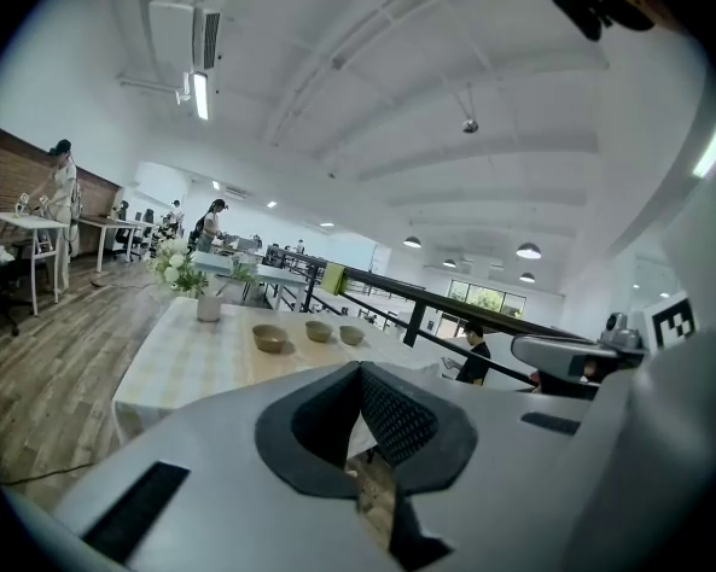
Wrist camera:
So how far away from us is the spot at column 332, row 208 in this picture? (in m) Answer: The depth is 4.768 m.
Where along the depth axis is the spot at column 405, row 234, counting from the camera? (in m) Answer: I'd say 6.498 m.
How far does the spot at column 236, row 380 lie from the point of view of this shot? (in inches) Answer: Close to 13.2 in.
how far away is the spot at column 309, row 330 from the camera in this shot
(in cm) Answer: It's 65.6 cm away.
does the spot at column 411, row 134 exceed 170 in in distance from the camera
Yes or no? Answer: no
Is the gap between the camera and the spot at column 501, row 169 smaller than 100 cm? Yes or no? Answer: no
